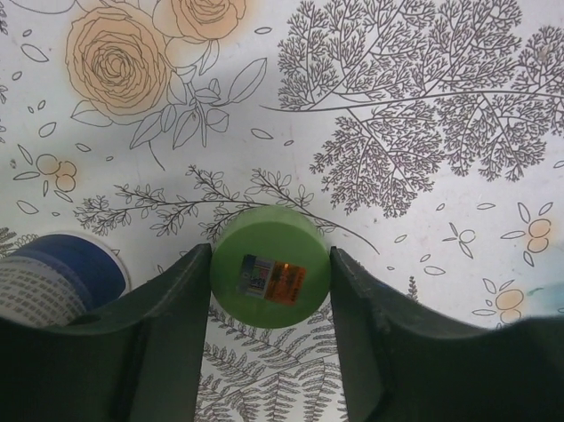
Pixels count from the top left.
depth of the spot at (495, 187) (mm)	147
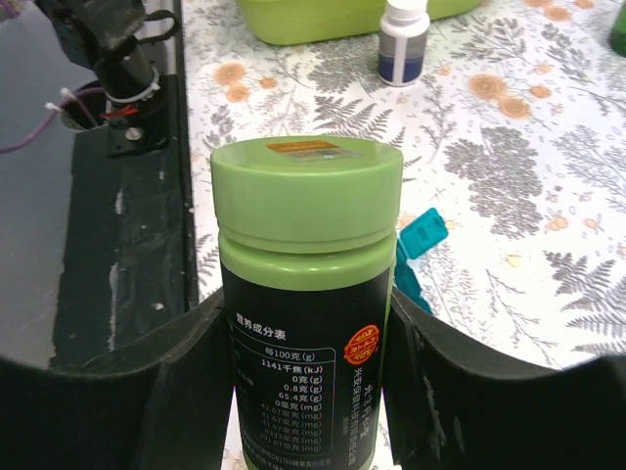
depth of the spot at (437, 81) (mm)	431
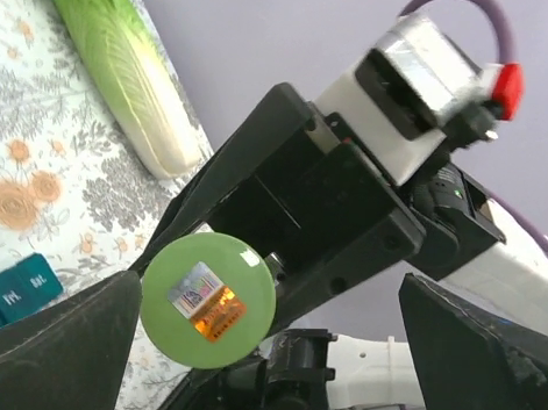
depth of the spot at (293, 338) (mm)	494
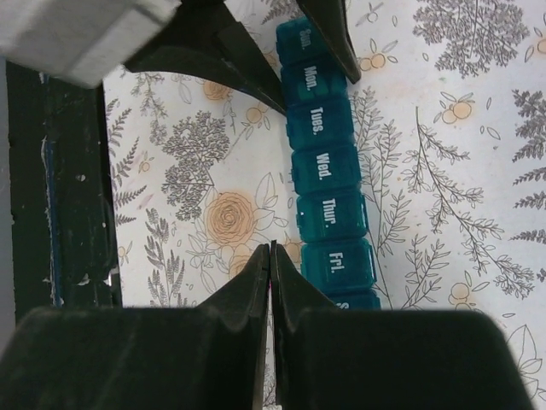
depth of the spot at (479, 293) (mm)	183
